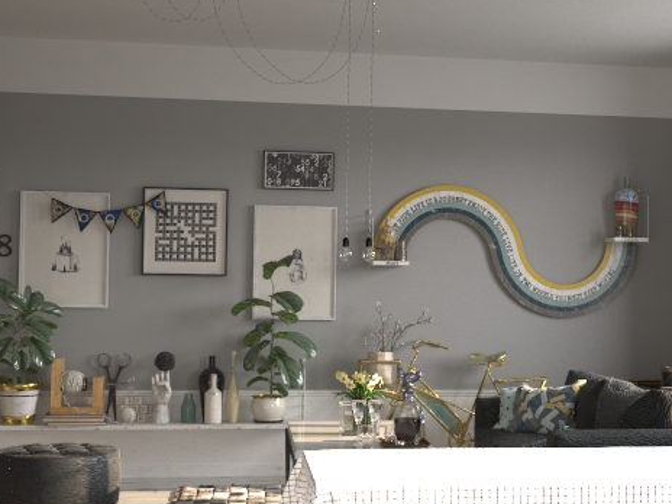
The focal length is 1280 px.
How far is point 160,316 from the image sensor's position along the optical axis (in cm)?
907

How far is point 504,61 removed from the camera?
30.5 feet

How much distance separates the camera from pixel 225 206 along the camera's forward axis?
358 inches

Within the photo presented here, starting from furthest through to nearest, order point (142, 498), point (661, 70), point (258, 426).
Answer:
point (661, 70) > point (258, 426) > point (142, 498)

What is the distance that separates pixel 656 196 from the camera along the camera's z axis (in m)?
9.33

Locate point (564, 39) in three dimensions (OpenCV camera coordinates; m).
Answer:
(1.52, -1.42, 8.45)

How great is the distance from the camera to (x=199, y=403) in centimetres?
908

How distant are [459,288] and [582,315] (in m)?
0.93

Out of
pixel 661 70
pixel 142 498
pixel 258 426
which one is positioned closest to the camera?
pixel 142 498

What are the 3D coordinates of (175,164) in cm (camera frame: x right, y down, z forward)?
(-110, -61, 911)

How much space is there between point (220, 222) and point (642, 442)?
3701mm

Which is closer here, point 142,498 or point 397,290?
point 142,498

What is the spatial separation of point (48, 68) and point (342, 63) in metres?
2.01

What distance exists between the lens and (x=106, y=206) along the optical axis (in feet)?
29.7

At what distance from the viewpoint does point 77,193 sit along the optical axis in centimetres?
903

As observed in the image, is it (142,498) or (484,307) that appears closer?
(142,498)

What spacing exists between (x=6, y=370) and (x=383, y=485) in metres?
6.02

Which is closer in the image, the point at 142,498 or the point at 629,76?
the point at 142,498

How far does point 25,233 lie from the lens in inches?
355

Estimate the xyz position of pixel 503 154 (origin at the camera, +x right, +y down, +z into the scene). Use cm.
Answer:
(122, -71, 927)

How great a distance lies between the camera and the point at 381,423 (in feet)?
25.3

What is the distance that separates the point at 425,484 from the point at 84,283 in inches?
232

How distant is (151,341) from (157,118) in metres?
1.55
